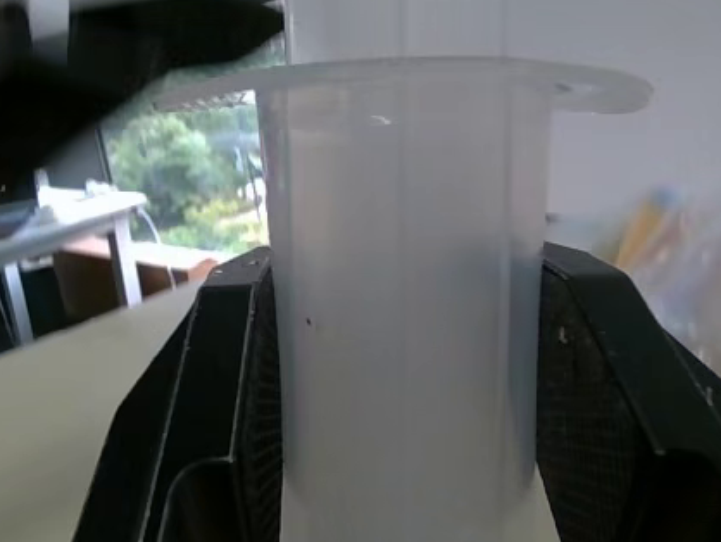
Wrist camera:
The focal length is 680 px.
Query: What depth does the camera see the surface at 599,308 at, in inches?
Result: 3.0in
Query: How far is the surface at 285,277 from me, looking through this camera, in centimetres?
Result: 8.4cm
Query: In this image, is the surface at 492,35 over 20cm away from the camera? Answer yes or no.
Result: no
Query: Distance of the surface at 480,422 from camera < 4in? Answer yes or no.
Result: yes
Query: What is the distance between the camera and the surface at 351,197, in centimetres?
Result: 7.8cm
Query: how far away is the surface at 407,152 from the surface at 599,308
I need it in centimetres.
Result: 2.7cm
